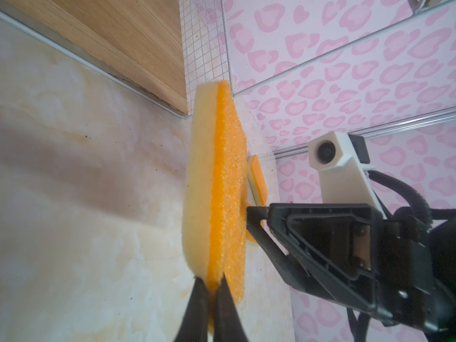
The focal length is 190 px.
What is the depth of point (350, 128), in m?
0.751
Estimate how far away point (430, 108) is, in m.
0.648
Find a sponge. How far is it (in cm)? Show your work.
Pixel: (215, 201)
Endpoints: (212, 300), (218, 82)
Size in the image = sqrt((218 - 212)^2 + (300 - 82)^2) = 218 px
True size: about 9.7 cm
Distance from the camera = focal length * true size / size in the image = 190 * 9.7 / 218 = 8.5 cm
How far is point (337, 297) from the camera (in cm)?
12.5
